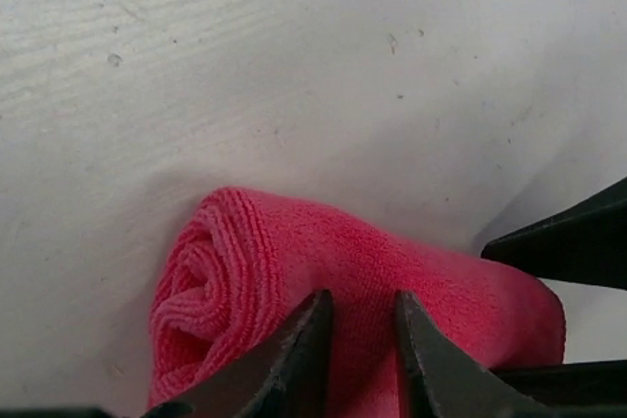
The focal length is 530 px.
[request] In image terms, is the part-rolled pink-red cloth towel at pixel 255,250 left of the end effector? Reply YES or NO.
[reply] YES
